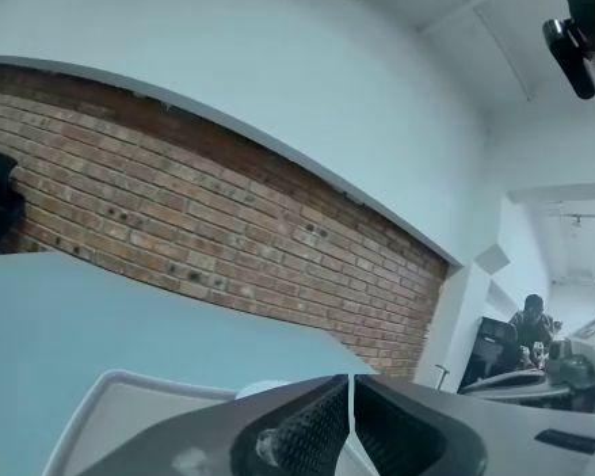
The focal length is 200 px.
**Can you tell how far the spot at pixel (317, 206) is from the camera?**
About 38.8 inches.

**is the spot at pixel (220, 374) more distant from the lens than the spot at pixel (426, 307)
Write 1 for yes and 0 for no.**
0

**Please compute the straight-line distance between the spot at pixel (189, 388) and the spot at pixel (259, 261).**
About 25.8 inches.

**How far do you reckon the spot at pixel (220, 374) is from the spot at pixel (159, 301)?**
About 16.1 inches.

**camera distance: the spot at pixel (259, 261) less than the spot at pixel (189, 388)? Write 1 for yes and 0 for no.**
0

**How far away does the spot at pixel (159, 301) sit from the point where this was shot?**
About 24.1 inches.

